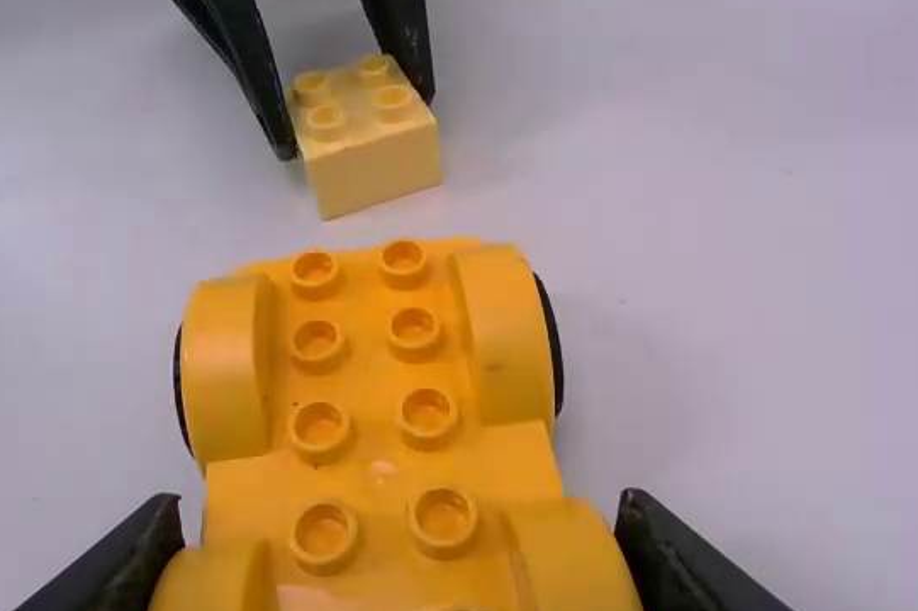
**Question:** The gripper needs to line up with the square yellow plastic block seen at (367,128); what side-to-side move does that take?
**Answer:** 9 mm left

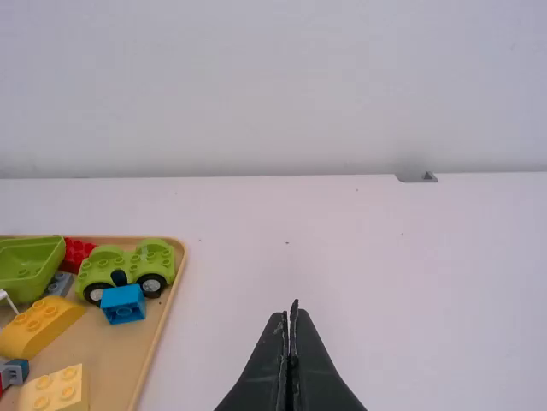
**Question:** The gripper needs to line up with the small blue block seen at (122,303); what side-to-side move does that take?
**Answer:** 142 mm left

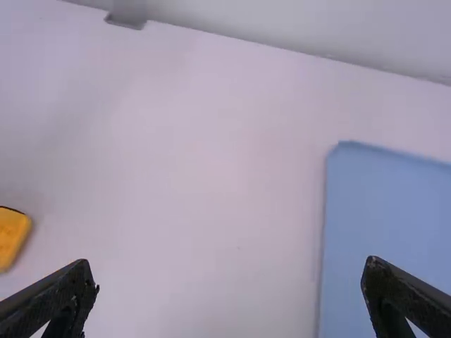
**Question:** The gripper needs to line up with the yellow block; what side-to-side move does that take?
**Answer:** 204 mm left

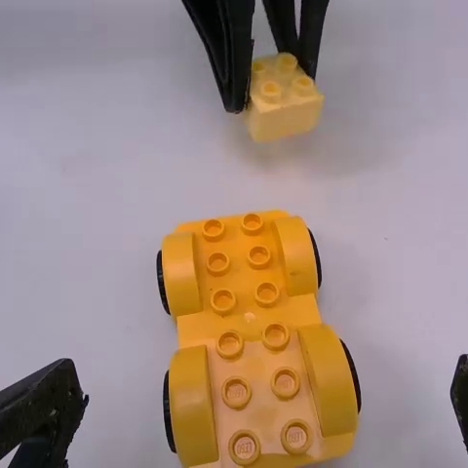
**Question:** The gripper needs to line up with the square yellow plastic block seen at (286,102); what side-to-side move does that take?
**Answer:** 8 mm right

